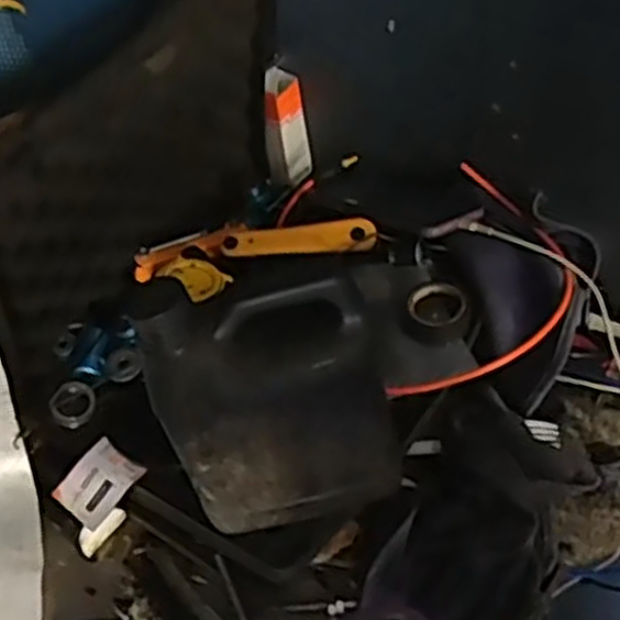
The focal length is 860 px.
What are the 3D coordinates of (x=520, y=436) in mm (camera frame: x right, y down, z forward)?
(151, 91, 636)

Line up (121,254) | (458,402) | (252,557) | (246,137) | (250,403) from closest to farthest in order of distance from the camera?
(250,403)
(252,557)
(458,402)
(121,254)
(246,137)

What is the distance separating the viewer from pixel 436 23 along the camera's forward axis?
68.4 cm

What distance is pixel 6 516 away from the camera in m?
0.626

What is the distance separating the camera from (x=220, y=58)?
2.262ft

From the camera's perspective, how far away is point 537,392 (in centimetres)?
65.5

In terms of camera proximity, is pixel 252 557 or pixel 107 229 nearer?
pixel 252 557

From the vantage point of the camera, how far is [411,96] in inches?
29.50

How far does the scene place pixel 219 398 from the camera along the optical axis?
0.483 meters

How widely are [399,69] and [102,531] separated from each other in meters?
0.445

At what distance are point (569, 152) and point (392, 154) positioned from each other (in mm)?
169

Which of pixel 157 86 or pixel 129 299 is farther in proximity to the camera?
pixel 129 299

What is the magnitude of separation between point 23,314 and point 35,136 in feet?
0.522

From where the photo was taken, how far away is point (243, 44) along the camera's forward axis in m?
0.708

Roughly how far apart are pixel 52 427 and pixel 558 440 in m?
0.383

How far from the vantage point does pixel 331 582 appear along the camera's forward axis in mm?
621

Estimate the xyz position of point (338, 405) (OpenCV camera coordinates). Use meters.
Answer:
(0.016, 0.054, 0.498)

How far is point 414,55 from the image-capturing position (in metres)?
0.716

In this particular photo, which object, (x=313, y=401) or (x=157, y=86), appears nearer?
(x=313, y=401)

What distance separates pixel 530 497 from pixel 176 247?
347 mm

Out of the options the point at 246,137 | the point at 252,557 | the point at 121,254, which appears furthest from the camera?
the point at 246,137

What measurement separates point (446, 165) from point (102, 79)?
341 mm

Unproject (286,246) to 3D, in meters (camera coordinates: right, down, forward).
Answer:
(-0.020, -0.053, 0.729)
